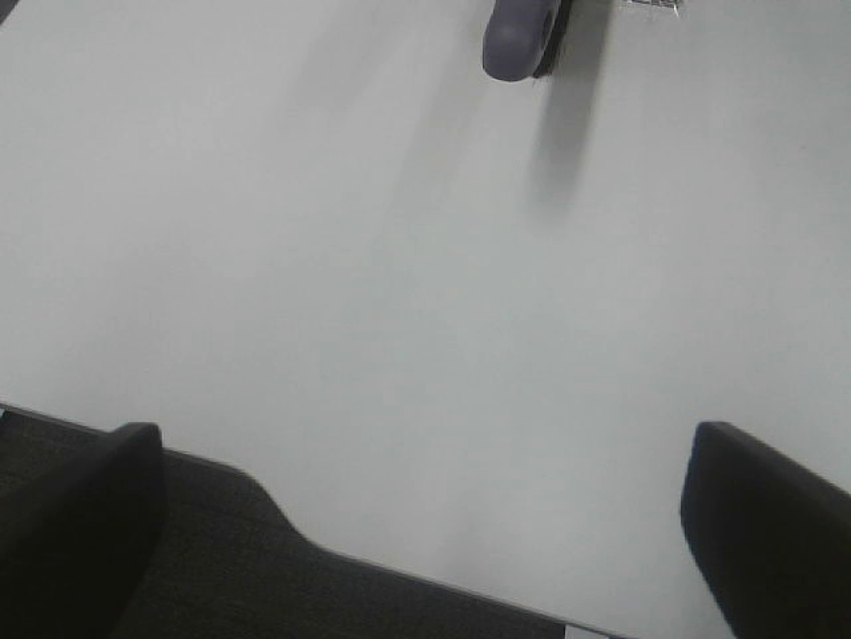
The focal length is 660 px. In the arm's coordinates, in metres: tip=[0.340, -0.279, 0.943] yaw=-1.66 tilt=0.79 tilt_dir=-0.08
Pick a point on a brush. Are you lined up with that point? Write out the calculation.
Brush: pixel (527, 29)
Going straight down, the gripper lands at: (417, 550)
Offset right in the picture: about 0.047 m
Offset up in the picture: about 0.206 m
Picture right, in the arm's axes = (cos(yaw), sin(yaw)) = (cos(-1.66), sin(-1.66)) = (-0.089, -0.996)
Picture up, in the arm's axes = (-sin(yaw), cos(yaw)) = (0.996, -0.089)
Move = offset right * picture right + offset up * picture up = 0.047 * (-0.089, -0.996) + 0.206 * (0.996, -0.089) = (0.201, -0.065) m
Goal = tip + move = (0.340, -0.279) + (0.201, -0.065) = (0.541, -0.344) m
Distance to move = sqrt(0.201^2 + (-0.065)^2) = 0.211 m
Lined up (within 0.02 m)? 0.211 >= 0.02, so no
